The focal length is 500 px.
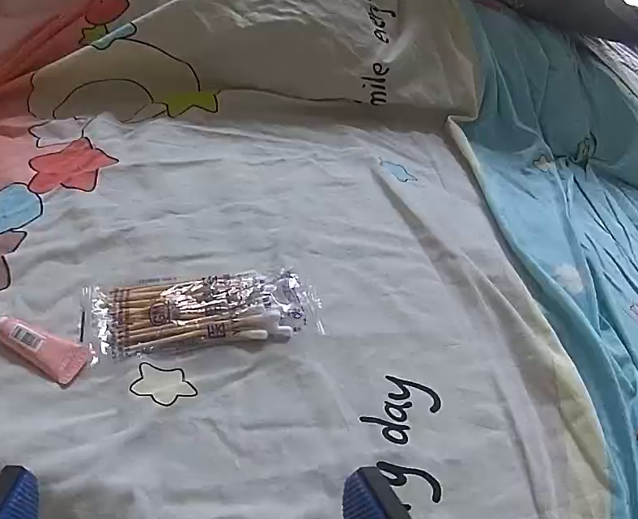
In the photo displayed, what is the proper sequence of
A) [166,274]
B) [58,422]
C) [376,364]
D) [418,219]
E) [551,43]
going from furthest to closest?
[551,43] → [418,219] → [166,274] → [376,364] → [58,422]

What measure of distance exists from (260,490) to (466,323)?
17.0 cm

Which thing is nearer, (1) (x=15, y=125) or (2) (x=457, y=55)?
(1) (x=15, y=125)

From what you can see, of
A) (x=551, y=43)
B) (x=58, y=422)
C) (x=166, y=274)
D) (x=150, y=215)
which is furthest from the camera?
(x=551, y=43)

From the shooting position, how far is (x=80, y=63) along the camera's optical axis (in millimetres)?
439

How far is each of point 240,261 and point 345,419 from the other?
4.99 inches

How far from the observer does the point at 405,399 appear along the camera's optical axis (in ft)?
0.854

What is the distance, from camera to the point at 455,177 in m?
0.436

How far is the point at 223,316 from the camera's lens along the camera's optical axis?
268mm

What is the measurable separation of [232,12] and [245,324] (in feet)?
1.092

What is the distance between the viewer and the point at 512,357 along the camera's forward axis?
0.961ft

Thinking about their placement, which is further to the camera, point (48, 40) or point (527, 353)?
point (48, 40)

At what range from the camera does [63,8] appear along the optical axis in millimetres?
447

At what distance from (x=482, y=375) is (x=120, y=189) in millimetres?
288

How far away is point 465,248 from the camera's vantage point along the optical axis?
0.358 m

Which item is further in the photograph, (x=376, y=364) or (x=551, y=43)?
(x=551, y=43)

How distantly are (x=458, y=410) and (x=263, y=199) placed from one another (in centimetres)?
20.3

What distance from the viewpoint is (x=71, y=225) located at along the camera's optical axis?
0.324 m

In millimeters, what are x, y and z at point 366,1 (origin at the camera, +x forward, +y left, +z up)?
(496, -67, 283)

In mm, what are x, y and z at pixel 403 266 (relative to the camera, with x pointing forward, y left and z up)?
(337, -58, -4)

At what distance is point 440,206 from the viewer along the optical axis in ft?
1.299

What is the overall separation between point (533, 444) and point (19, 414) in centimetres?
28.1

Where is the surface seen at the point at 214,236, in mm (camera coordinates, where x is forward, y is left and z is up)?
(333, 70, 16)
